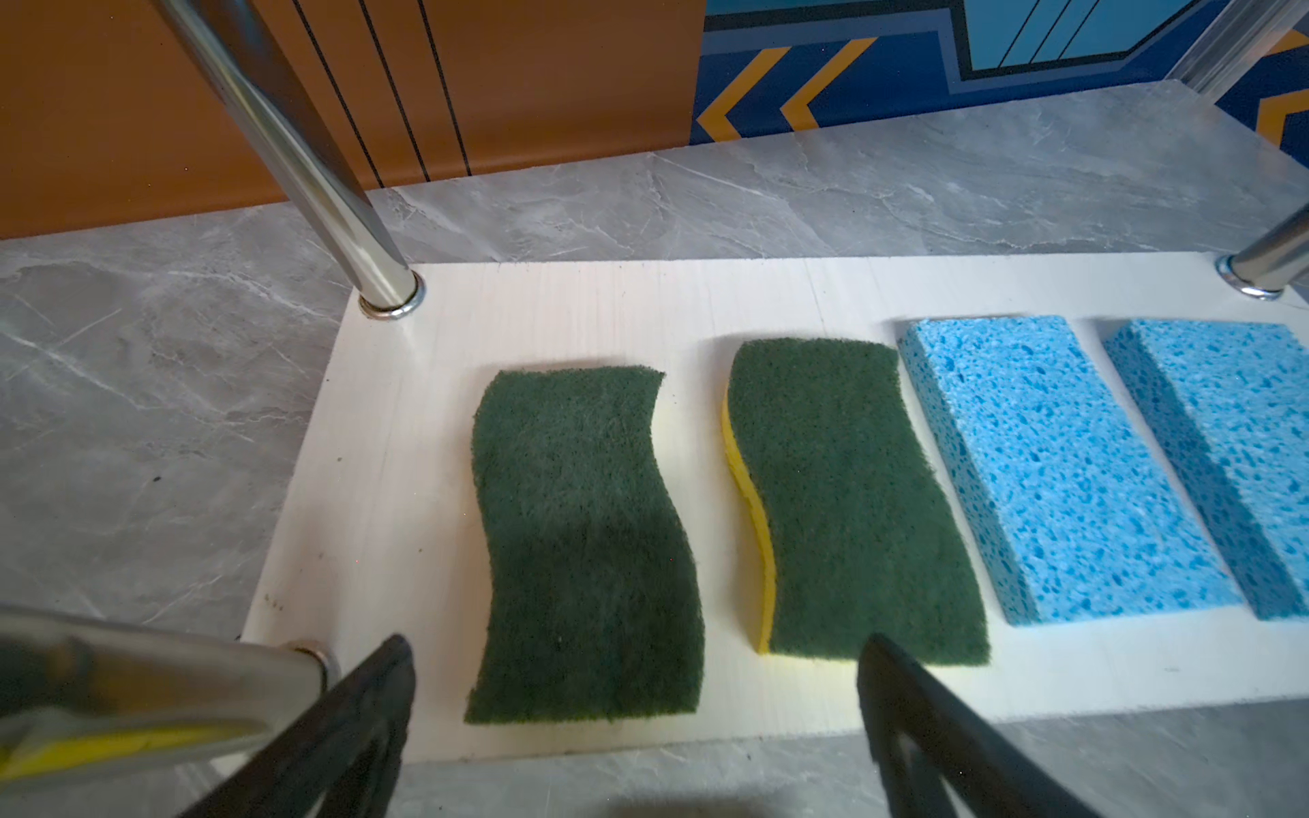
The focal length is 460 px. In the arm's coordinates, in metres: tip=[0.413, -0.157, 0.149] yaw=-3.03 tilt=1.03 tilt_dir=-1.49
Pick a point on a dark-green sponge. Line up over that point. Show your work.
Dark-green sponge: pixel (597, 626)
Spot straight below the gripper: (628, 679)
Gap right in the picture ≈ -0.009 m
Gap up in the picture ≈ 0.014 m
Picture right, in the arm's axes = (cos(yaw), sin(yaw)) = (cos(-3.03), sin(-3.03)) = (-0.994, -0.111)
Picture up, in the arm's axes = (-sin(yaw), cos(yaw)) = (0.111, -0.994)
Move = gap right * picture right + gap up * picture up = -0.009 * (-0.994, -0.111) + 0.014 * (0.111, -0.994) = (0.010, -0.013) m
Goal = tip + move = (0.413, -0.157) + (0.010, -0.013) = (0.423, -0.170) m
Length of the move = sqrt(0.010^2 + (-0.013)^2) = 0.016 m
Lined up to begin with (within 0.02 m)? 0.016 < 0.02, so yes
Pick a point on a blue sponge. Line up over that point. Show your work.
Blue sponge: pixel (1093, 547)
Spot straight below the gripper: (628, 679)
Gap right in the picture ≈ 0.168 m
Gap up in the picture ≈ 0.037 m
Picture right, in the arm's axes = (cos(yaw), sin(yaw)) = (cos(-3.03), sin(-3.03)) = (-0.994, -0.111)
Picture up, in the arm's axes = (-sin(yaw), cos(yaw)) = (0.111, -0.994)
Move = gap right * picture right + gap up * picture up = 0.168 * (-0.994, -0.111) + 0.037 * (0.111, -0.994) = (-0.163, -0.055) m
Goal = tip + move = (0.413, -0.157) + (-0.163, -0.055) = (0.250, -0.212) m
Length of the move = sqrt((-0.163)^2 + (-0.055)^2) = 0.172 m
Lined up to begin with (within 0.02 m)? 0.172 >= 0.02, so no
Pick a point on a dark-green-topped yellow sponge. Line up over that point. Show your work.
Dark-green-topped yellow sponge: pixel (861, 543)
Spot straight below the gripper: (628, 679)
Gap right in the picture ≈ 0.076 m
Gap up in the picture ≈ 0.036 m
Picture right, in the arm's axes = (cos(yaw), sin(yaw)) = (cos(-3.03), sin(-3.03)) = (-0.994, -0.111)
Picture up, in the arm's axes = (-sin(yaw), cos(yaw)) = (0.111, -0.994)
Move = gap right * picture right + gap up * picture up = 0.076 * (-0.994, -0.111) + 0.036 * (0.111, -0.994) = (-0.072, -0.044) m
Goal = tip + move = (0.413, -0.157) + (-0.072, -0.044) = (0.341, -0.201) m
Length of the move = sqrt((-0.072)^2 + (-0.044)^2) = 0.084 m
Lined up to begin with (within 0.02 m)? 0.084 >= 0.02, so no
